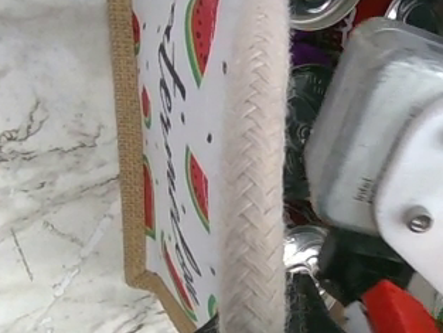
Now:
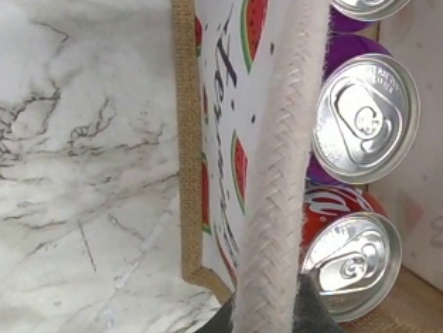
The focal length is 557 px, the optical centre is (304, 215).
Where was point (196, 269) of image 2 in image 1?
[139, 273]
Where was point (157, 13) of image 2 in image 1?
[90, 8]
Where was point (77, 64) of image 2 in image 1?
[2, 64]
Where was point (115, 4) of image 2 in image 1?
[43, 0]
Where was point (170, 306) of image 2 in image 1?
[114, 311]
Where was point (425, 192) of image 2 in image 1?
hidden
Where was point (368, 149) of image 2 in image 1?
hidden
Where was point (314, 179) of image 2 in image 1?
hidden
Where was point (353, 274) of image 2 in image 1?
hidden
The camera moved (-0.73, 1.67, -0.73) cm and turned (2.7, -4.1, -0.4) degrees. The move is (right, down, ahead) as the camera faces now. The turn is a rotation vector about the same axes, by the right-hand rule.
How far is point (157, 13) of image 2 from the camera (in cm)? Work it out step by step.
Match in image 1: (90, 8)
Lens distortion: small
Corrected for the turn = (90, 8) rotated by (-2.7, 4.1, 0.4) degrees = (139, 41)
Disparity in y = 41 - 13 = 28 px
Pixels from centre = 41 - 215 = -174 px
Depth = (focal length * move down - pixels from centre * move ahead) / disparity = (557 * 1.67 - (-174) * (-0.73)) / 28 = (930.19 - 127.02) / 28 = 803.17 / 28 = 28.7 cm
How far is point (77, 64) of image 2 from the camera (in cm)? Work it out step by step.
Match in image 1: (2, 64)
Lens distortion: small
Corrected for the turn = (2, 64) rotated by (-2.7, 4.1, 0.4) degrees = (56, 95)
Disparity in y = 95 - 64 = 31 px
Pixels from centre = 95 - 215 = -120 px
Depth = (focal length * move down - pixels from centre * move ahead) / disparity = (557 * 1.67 - (-120) * (-0.73)) / 31 = (930.19 - 87.6) / 31 = 842.59 / 31 = 27.2 cm
